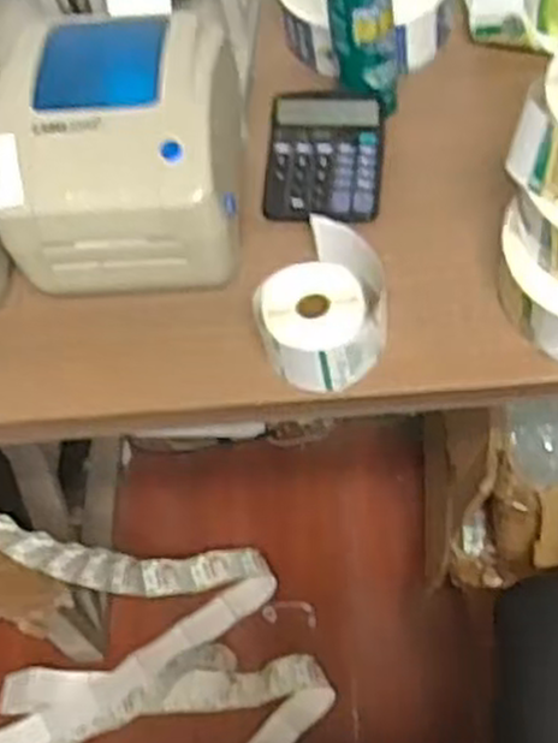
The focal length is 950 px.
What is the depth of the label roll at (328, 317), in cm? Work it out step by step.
Edges: (319, 216), (320, 395)
Actual size ≈ 16.0 cm
Size in the image = √((320 - 319)² + (395 - 216)²) = 179 px
Depth = focal length · actual size / size in the image = 950 · 16.0 / 179 = 84.9 cm
